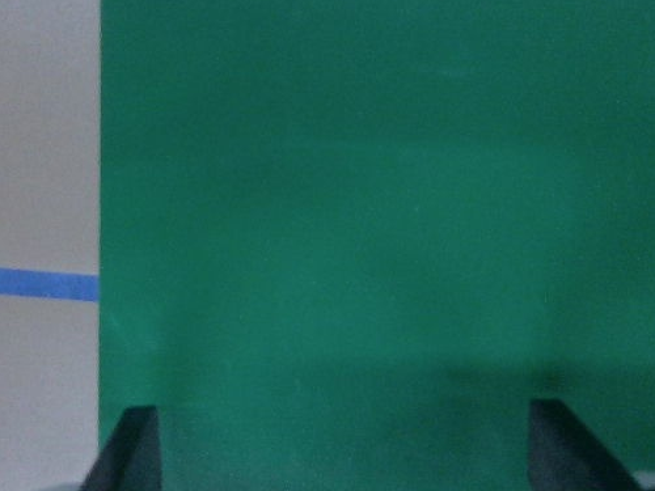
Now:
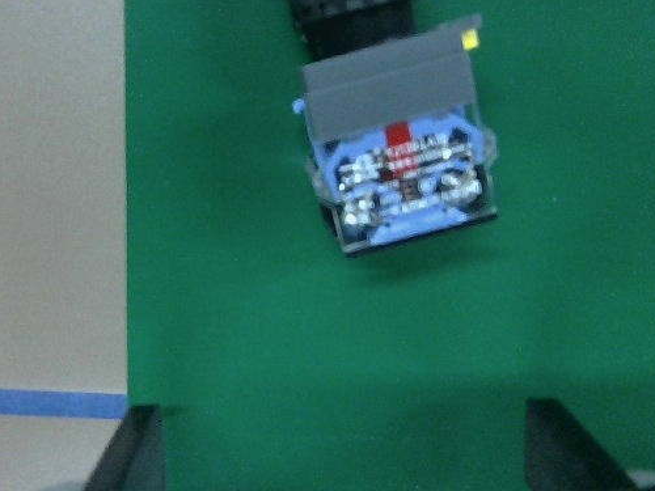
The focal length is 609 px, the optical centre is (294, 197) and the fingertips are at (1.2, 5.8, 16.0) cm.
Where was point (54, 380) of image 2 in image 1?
[36, 259]
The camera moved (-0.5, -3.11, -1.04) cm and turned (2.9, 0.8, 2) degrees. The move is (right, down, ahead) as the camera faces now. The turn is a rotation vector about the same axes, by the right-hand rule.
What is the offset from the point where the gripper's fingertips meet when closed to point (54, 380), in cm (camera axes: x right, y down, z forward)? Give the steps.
In image 1: (36, 259)
Lens distortion: small
Without the rotation = (36, 259) rotated by (-2.9, -0.8, -2) degrees = (27, 300)
Parallax in y = 300 - 380 = -80 px
Pixels from centre = 300 - 197 = 103 px
Depth = (focal length * move down - pixels from centre * move ahead) / parallax = (609 * (-3.11) - 103 * (-1.04)) / (-80) = (-1893.99 - (-107.12)) / (-80) = -1786.87 / (-80) = 22.3 cm
Right of the camera = (x - centre x) * depth / focal length = (54 - 294) * 22.3 / 609 = -8.8 cm
Down from the camera = (y - centre y) * depth / focal length = (380 - 197) * 22.3 / 609 = 6.7 cm
From the fingertips = (right, down, depth) - fingertips = (-8.8, 6.7, 22.3) - (1.2, 5.8, 16.0) = (-10.0, 0.9, 6.3) cm
Would closing now pinch that exact spot? no
